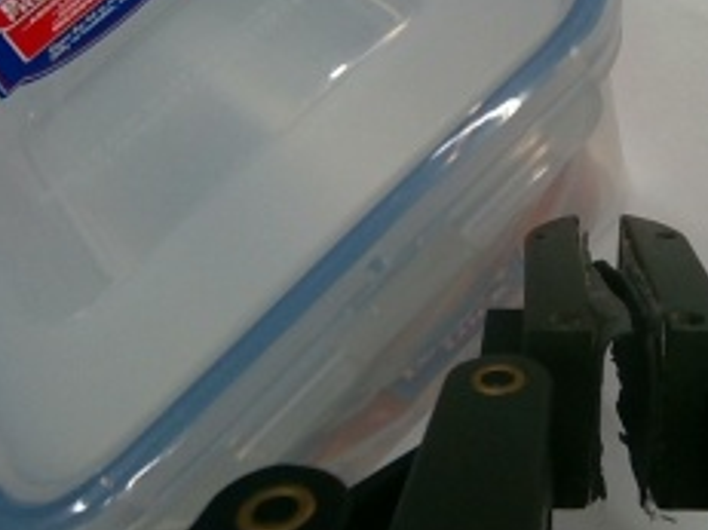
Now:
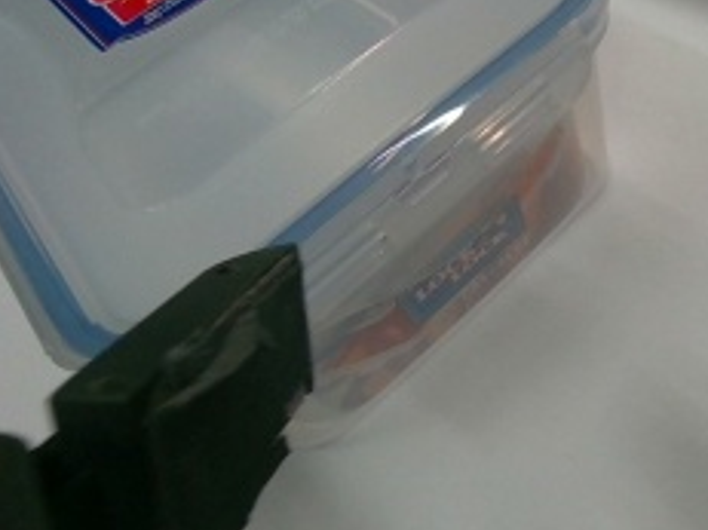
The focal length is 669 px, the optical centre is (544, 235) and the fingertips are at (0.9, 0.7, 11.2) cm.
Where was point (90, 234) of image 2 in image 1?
out of view
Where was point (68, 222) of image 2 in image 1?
out of view
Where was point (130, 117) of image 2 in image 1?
[40, 189]
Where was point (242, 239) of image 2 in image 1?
[189, 348]
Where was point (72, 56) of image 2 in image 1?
out of view
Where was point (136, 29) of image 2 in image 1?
[40, 66]
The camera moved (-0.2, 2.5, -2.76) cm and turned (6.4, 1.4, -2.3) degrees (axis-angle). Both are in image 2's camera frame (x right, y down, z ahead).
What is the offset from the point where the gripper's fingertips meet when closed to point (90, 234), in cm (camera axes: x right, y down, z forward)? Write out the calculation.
In image 1: out of view, so can't triangulate
Depth by eye ~ 12.1 cm
Right of the camera = (x - centre x) * depth / focal length = (90 - 544) * 12.1 / 669 = -8.2 cm
Down from the camera = (y - centre y) * depth / focal length = (234 - 235) * 12.1 / 669 = 0.0 cm
Offset = (right, down, depth) - fingertips = (-8.2, 0.0, 12.1) - (0.9, 0.7, 11.2) = (-9.1, -0.7, 0.9) cm
Between the fingers? no
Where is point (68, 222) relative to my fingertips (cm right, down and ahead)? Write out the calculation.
In image 1: out of view, so can't triangulate
Depth by eye ~ 12.3 cm
Right of the camera = (x - centre x) * depth / focal length = (68 - 544) * 12.3 / 669 = -8.8 cm
Down from the camera = (y - centre y) * depth / focal length = (222 - 235) * 12.3 / 669 = -0.2 cm
Offset = (right, down, depth) - fingertips = (-8.8, -0.2, 12.3) - (0.9, 0.7, 11.2) = (-9.7, -0.9, 1.1) cm
Between the fingers? no
